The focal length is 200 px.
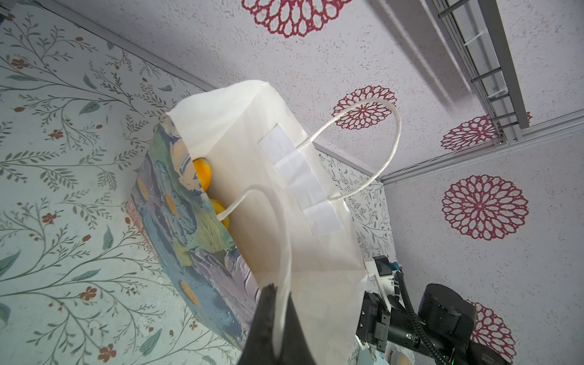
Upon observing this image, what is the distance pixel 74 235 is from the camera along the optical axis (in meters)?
0.279

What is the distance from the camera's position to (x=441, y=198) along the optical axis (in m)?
0.795

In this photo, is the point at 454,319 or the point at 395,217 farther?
the point at 395,217

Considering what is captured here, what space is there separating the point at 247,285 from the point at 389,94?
1.912 feet

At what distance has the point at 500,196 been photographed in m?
0.675

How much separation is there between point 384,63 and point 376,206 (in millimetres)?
531

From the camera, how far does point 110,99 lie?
1.160 ft

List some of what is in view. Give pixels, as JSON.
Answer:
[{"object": "white cord handle", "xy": [286, 268]}]

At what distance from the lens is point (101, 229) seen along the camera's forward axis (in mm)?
298

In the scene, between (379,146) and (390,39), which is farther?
(379,146)

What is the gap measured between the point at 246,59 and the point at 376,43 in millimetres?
275

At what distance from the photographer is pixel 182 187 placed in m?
0.145

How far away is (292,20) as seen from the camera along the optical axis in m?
0.380

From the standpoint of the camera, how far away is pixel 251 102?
0.216m

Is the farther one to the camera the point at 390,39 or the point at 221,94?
the point at 390,39

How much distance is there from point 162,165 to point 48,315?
0.869ft

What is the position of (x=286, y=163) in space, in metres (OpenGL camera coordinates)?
(0.012, 0.019, -0.233)

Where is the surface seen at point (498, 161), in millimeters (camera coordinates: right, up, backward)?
(770, 64, -699)
